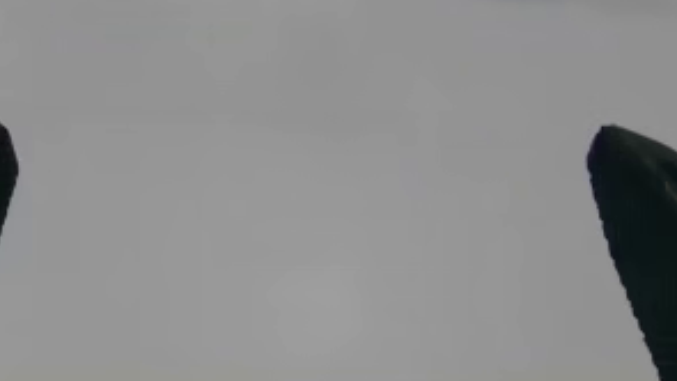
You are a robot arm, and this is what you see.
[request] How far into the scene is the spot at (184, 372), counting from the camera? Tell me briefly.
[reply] The distance between the lens and the spot at (184, 372) is 24.2 cm.
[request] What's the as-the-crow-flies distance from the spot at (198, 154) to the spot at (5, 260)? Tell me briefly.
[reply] The distance from the spot at (198, 154) to the spot at (5, 260) is 9.4 cm.
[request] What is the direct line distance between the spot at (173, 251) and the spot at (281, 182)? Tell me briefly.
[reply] The distance from the spot at (173, 251) to the spot at (281, 182) is 6.0 cm.
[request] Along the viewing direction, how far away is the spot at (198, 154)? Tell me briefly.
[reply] In this image, the depth of the spot at (198, 154) is roughly 31.9 cm.
